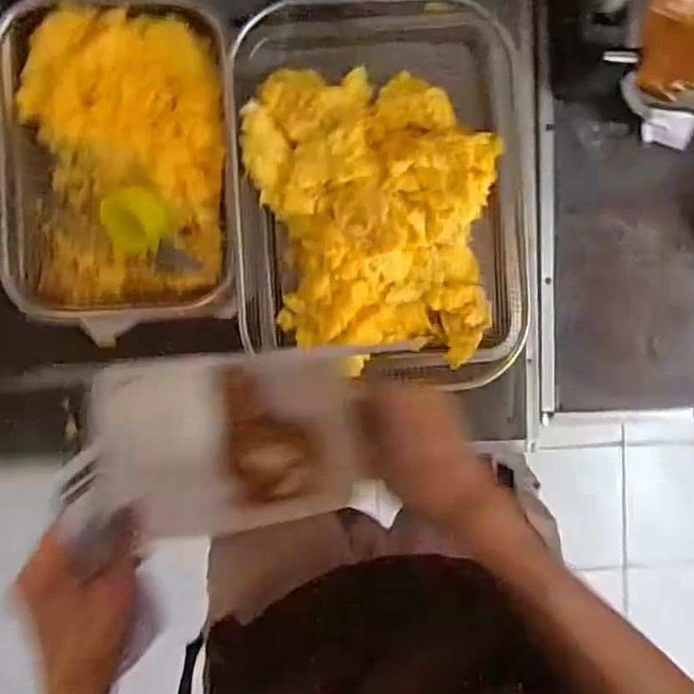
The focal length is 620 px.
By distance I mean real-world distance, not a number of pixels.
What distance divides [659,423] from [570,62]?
1178 mm

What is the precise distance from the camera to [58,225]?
24.59 inches

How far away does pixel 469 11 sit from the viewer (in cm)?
57.0

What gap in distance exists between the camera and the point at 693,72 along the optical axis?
0.603 metres

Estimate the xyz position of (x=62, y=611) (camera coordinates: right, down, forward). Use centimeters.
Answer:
(-18.1, 16.5, 44.1)

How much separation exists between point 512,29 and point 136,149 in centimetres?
40.0

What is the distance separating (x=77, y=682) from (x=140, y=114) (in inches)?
17.59

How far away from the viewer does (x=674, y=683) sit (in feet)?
1.324

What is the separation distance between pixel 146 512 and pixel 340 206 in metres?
0.308

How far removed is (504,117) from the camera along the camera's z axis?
2.008 feet

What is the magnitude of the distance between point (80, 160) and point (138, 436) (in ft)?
1.003

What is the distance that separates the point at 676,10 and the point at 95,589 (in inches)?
28.89

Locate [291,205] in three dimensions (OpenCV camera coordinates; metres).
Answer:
(-0.054, -0.142, 0.599)

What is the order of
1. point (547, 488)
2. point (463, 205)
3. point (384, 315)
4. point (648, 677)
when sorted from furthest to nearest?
point (547, 488) → point (384, 315) → point (463, 205) → point (648, 677)

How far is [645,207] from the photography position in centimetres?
63.1

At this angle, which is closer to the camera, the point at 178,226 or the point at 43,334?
the point at 178,226

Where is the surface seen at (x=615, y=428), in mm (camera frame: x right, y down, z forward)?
(674, 196, 1540)

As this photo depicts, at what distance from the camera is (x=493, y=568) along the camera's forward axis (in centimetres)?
44.5

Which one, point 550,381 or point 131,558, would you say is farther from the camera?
point 550,381

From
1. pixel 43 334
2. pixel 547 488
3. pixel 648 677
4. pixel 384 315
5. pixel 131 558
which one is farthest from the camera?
pixel 547 488

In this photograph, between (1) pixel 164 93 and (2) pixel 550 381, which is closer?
(1) pixel 164 93

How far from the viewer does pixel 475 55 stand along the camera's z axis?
0.591 m

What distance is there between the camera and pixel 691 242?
2.093ft
